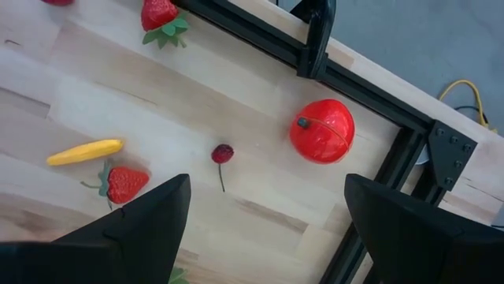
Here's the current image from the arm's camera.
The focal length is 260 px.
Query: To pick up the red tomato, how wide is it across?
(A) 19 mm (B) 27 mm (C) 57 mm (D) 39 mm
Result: (C) 57 mm
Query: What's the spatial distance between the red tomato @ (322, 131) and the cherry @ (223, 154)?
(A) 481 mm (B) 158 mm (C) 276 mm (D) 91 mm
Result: (D) 91 mm
